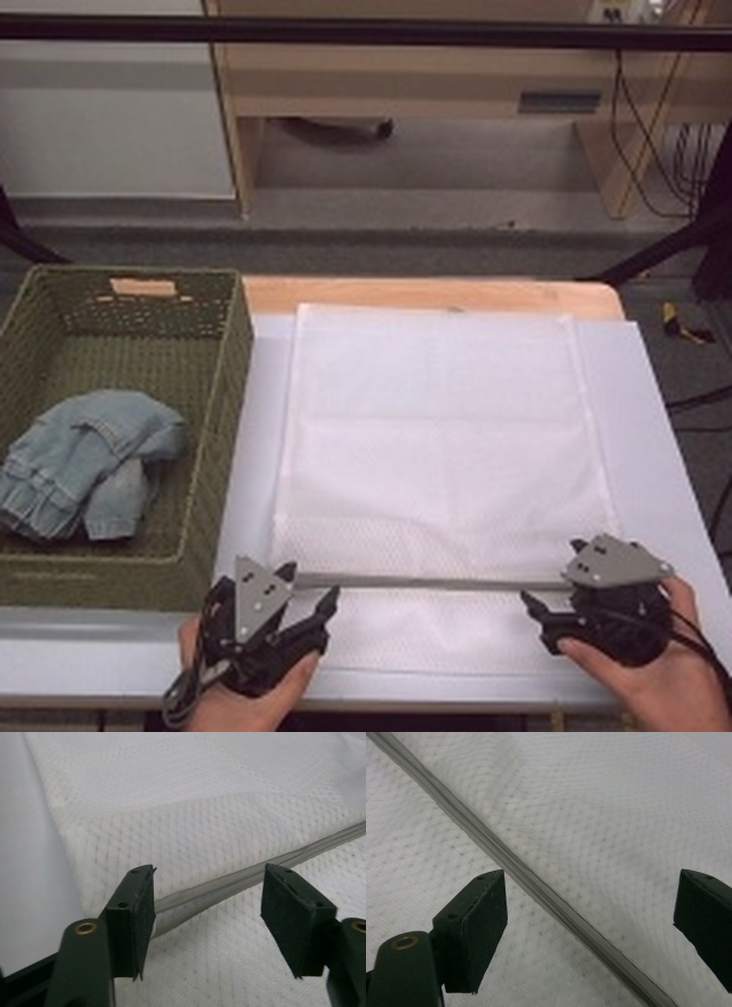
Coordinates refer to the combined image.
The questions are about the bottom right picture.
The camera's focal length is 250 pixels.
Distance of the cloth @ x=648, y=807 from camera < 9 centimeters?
no
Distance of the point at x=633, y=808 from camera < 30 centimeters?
yes
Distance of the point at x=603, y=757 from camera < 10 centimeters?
no
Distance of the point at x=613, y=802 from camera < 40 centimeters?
yes
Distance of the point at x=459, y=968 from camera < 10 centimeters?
yes
